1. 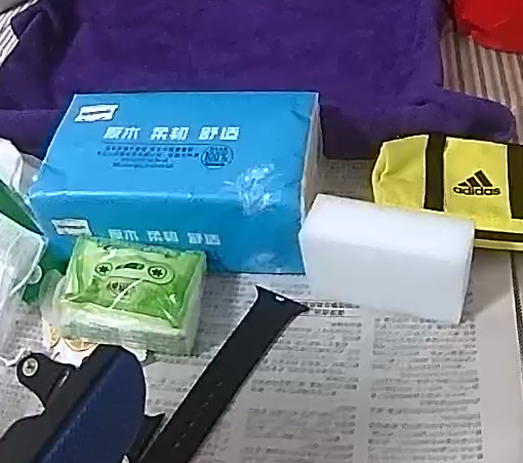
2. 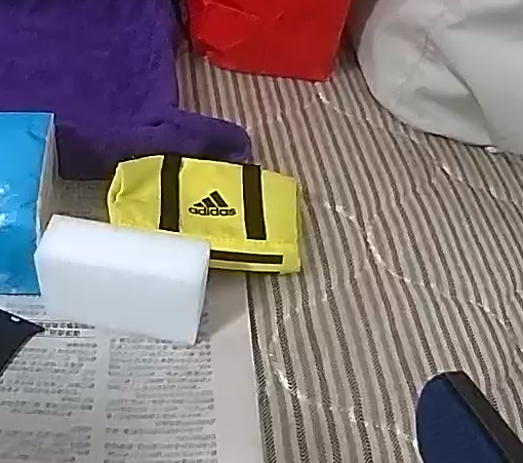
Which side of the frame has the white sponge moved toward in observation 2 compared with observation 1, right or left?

left

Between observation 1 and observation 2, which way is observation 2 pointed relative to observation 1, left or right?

right

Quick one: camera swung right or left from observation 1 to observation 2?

right

